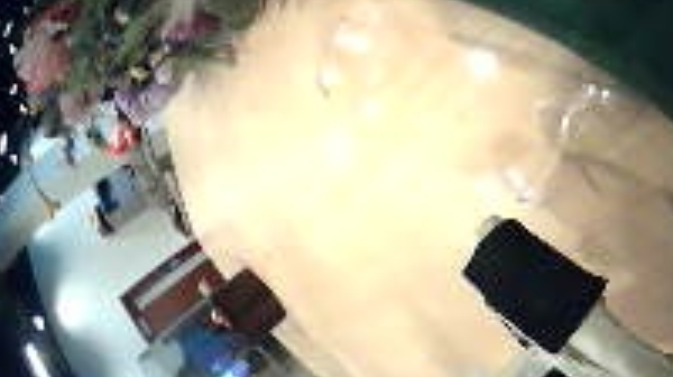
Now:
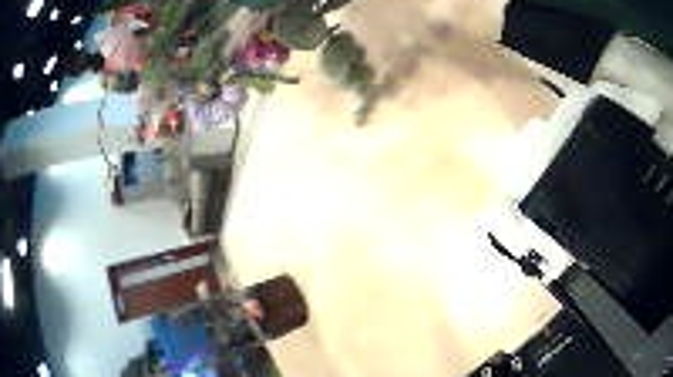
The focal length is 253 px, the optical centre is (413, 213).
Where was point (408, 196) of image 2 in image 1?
[309, 136]
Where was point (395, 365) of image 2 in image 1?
[387, 363]
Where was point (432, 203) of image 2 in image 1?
[346, 137]
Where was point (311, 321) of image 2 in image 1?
[289, 314]
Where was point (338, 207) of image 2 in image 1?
[245, 179]
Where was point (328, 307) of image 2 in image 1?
[294, 302]
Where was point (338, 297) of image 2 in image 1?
[297, 292]
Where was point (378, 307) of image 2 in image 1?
[340, 304]
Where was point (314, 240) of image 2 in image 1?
[246, 227]
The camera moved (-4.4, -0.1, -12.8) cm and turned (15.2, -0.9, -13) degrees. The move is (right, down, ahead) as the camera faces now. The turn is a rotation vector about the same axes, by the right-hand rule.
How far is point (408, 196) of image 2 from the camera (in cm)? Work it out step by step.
In image 1: (309, 136)
Lens distortion: too large to triangulate
Depth ≈ 27.0 cm
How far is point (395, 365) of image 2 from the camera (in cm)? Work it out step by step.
In image 1: (387, 363)
Lens distortion: too large to triangulate
Depth ≈ 33.6 cm
